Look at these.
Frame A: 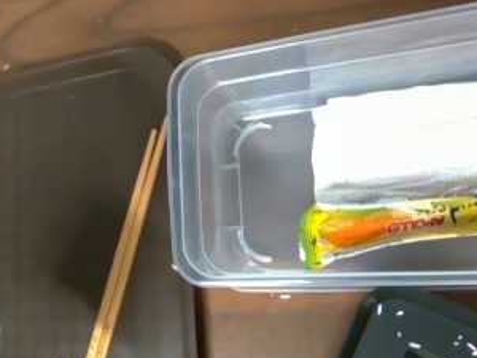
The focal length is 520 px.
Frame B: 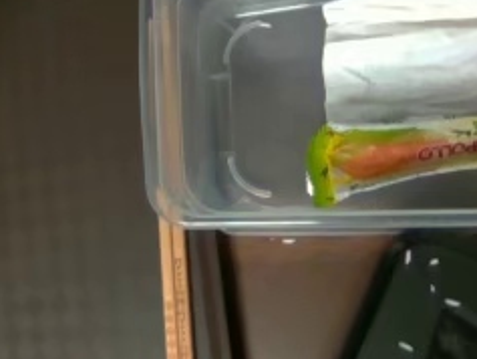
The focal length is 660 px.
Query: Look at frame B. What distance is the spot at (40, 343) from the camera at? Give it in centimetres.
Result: Its depth is about 39.6 cm.
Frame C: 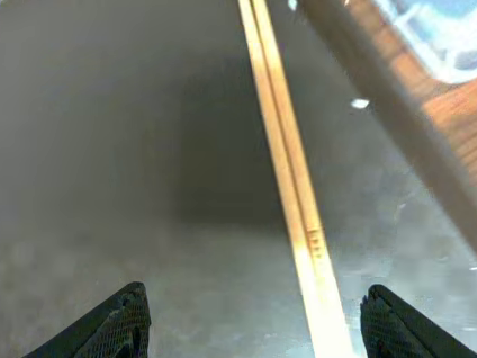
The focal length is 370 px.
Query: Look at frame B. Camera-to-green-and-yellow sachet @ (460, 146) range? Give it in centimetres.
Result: About 33.7 cm from the camera.
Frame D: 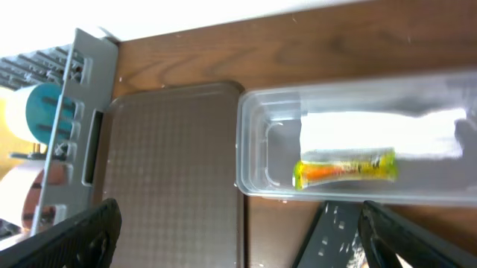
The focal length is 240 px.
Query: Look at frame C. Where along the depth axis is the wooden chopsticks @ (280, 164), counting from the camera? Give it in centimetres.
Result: Close to 17.9 cm.
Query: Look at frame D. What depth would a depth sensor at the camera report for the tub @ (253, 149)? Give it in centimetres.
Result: Close to 34.4 cm.
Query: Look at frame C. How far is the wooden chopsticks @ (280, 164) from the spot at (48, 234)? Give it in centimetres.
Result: roughly 12.5 cm
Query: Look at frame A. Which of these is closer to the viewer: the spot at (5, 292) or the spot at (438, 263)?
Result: I'd say the spot at (438, 263).
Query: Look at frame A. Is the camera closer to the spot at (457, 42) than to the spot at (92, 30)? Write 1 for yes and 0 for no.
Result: 1
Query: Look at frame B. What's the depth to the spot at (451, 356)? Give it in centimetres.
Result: Maybe 10.0 cm.
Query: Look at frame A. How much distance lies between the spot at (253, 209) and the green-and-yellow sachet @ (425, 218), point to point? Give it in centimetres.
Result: Around 10.9 cm.
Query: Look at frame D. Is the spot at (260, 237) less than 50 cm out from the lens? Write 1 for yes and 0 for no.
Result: 1
